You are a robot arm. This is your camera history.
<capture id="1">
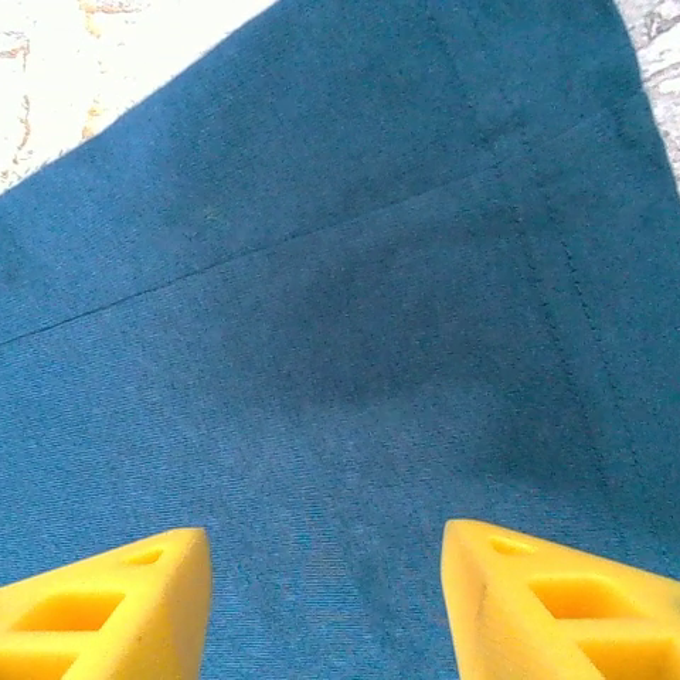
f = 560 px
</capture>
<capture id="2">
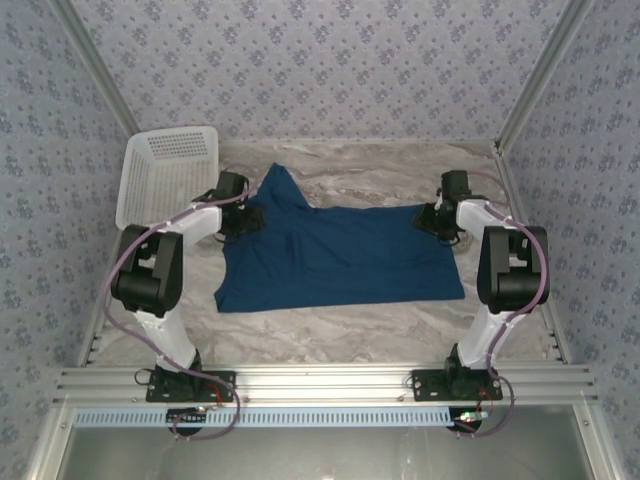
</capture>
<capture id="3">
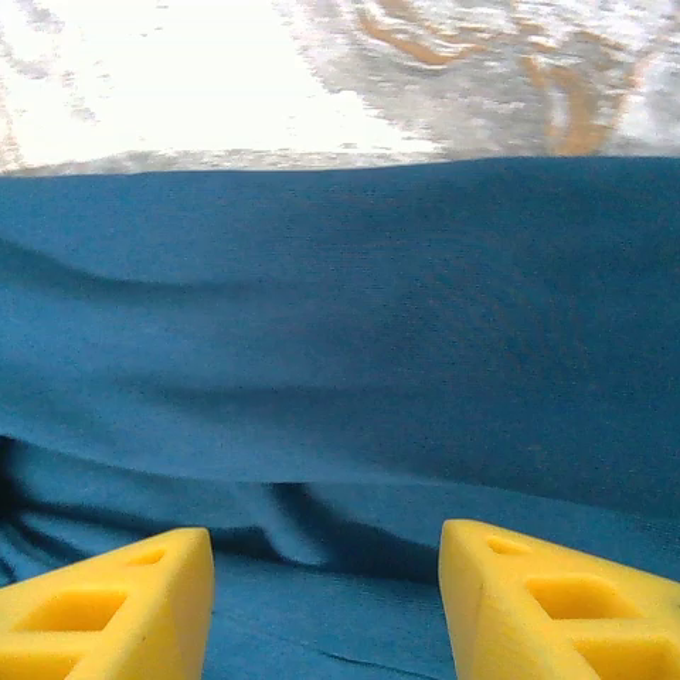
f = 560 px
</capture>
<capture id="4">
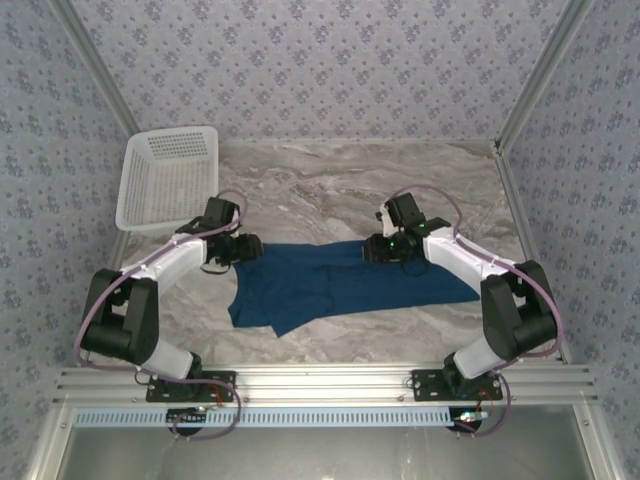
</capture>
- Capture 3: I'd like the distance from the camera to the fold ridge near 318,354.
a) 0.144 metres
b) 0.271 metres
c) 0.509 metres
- a
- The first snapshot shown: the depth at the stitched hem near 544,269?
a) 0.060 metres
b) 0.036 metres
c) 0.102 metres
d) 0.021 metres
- c
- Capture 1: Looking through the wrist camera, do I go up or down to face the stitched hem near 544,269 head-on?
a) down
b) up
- b
